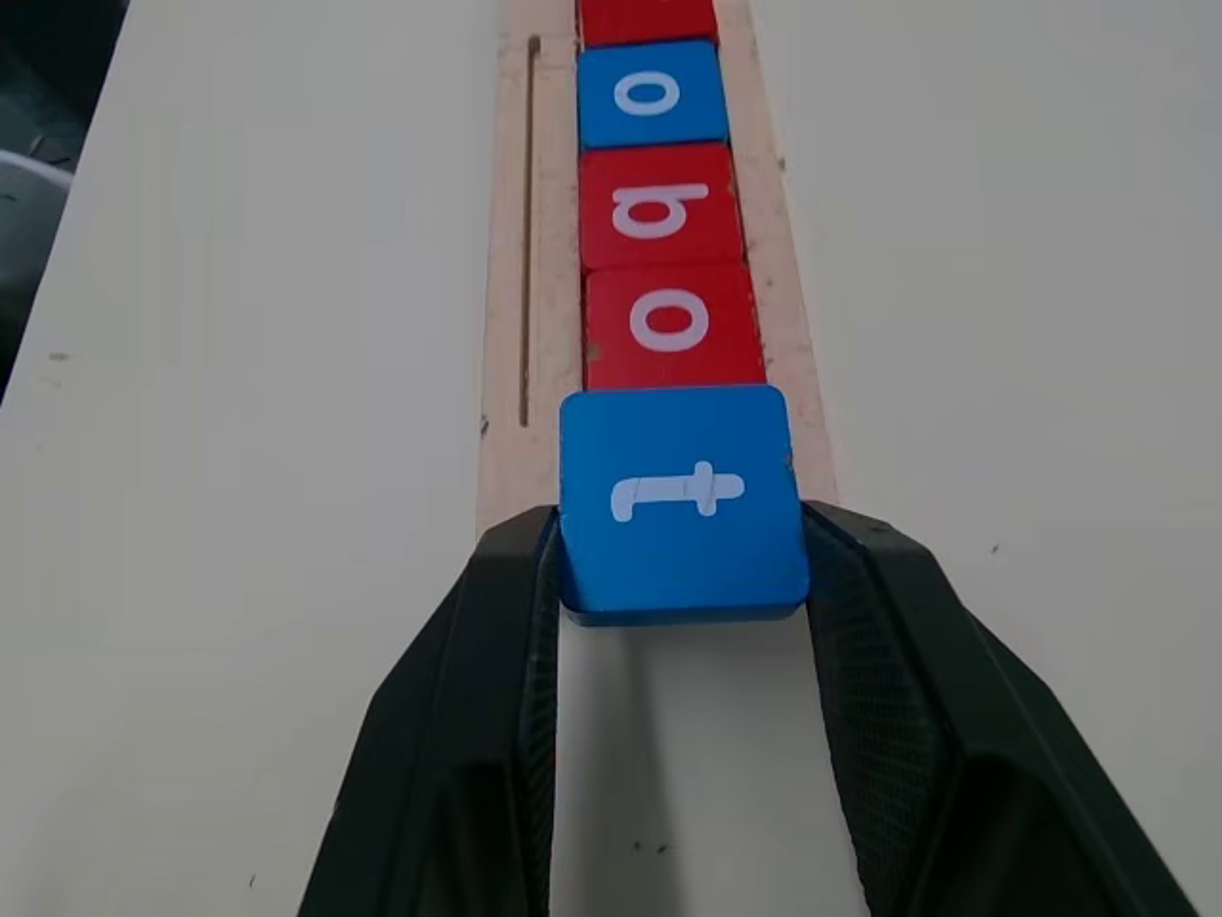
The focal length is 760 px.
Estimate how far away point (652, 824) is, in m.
0.111
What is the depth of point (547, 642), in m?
0.075
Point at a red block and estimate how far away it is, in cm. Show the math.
Location: (673, 325)
Edges: (587, 330), (755, 322)
Span in the image = sqrt((755 - 587)**2 + (330 - 322)**2) = 168 px
True span ~ 2.8 cm
Distance = focal length * true span / span in the image = 760 * 2.8 / 168 = 12.7 cm
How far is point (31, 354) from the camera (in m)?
0.157
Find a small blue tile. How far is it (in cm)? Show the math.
Location: (680, 511)
Edges: (561, 509), (799, 500)
Span in the image = sqrt((799 - 561)**2 + (509 - 500)**2) = 238 px
True span ~ 3.0 cm
Distance = focal length * true span / span in the image = 760 * 3.0 / 238 = 9.6 cm
